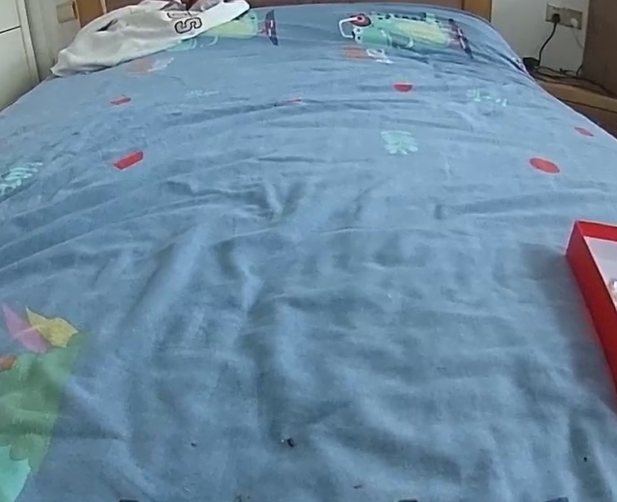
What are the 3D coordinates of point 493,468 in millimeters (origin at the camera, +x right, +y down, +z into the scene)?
(106, 116, 248)

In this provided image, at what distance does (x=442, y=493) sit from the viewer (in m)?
0.236

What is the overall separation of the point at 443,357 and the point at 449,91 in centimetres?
75.8

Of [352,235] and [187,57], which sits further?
[187,57]

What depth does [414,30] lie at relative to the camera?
138.4cm

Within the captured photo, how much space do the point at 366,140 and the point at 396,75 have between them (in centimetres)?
45.7

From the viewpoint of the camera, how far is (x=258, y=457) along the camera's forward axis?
0.858 feet

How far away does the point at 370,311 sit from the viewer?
356 mm

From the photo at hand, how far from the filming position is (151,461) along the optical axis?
0.847 ft

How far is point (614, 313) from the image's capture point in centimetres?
32.3

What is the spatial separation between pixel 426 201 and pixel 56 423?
39.3 centimetres

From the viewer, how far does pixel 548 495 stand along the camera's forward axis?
0.768ft

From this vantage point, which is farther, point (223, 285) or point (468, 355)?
point (223, 285)

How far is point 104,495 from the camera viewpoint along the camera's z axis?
0.237m

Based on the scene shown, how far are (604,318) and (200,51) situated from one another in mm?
1273

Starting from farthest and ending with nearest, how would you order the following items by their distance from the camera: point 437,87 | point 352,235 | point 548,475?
1. point 437,87
2. point 352,235
3. point 548,475

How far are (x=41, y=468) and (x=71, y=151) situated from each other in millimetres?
547

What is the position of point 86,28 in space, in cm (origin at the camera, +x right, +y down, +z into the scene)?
(-71.0, -79.8, 147.2)

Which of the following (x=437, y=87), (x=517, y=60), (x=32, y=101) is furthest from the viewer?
(x=517, y=60)

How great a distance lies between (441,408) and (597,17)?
6.794ft

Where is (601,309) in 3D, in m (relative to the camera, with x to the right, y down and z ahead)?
(0.229, 0.032, 0.344)

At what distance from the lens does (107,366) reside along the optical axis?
317 millimetres

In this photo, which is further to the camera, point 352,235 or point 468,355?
point 352,235
